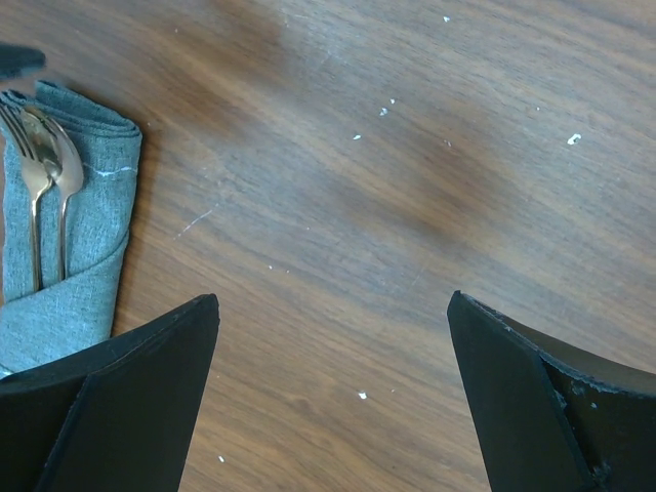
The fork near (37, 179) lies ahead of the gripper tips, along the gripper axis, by 120 millimetres.
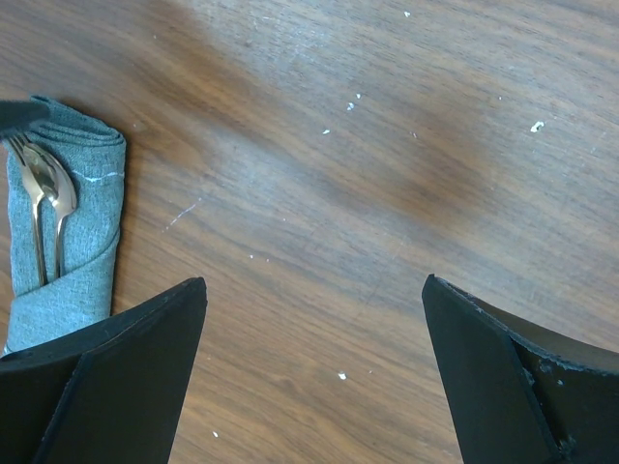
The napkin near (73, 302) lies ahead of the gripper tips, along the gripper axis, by 65 millimetres.
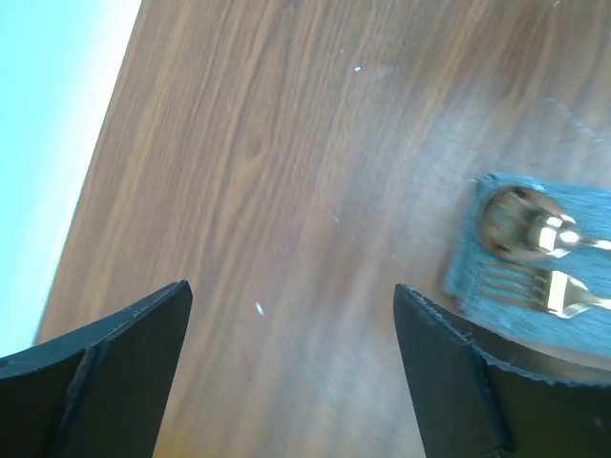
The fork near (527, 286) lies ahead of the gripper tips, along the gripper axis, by 30 millimetres.
